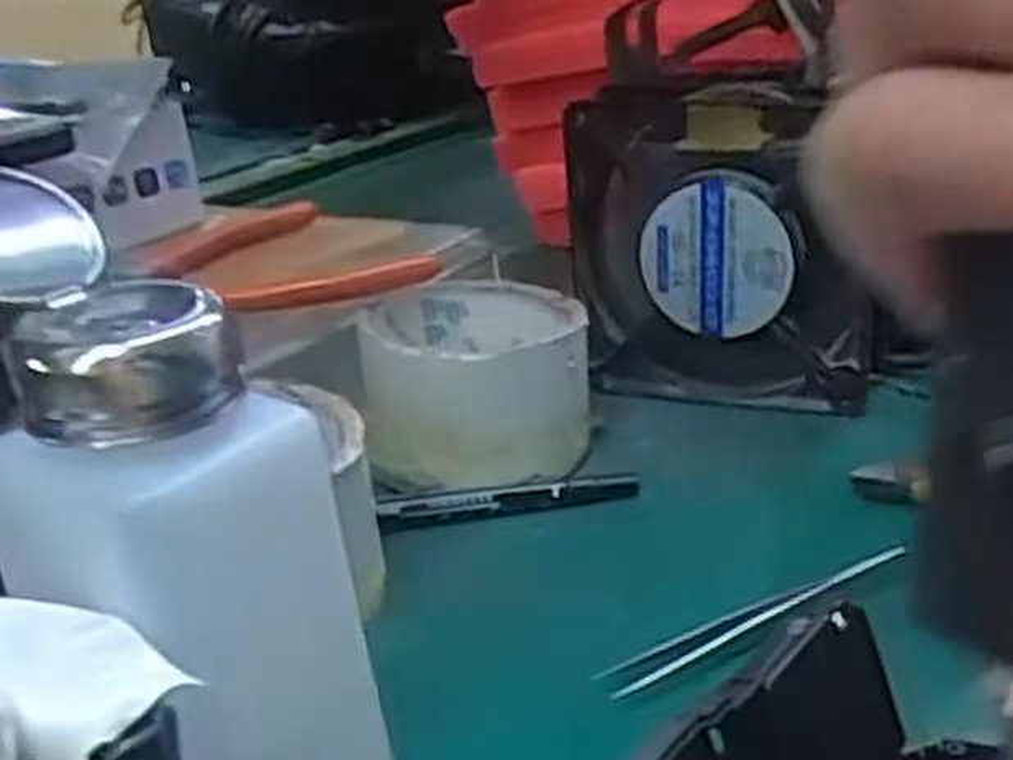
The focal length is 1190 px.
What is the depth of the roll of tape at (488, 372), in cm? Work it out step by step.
Endpoints: (361, 383), (590, 383)
Actual size: about 8.5 cm
Size in pixels = 590 - 361 = 229 px
Depth = focal length * actual size / size in pixels = 1190 * 8.5 / 229 = 44.2 cm
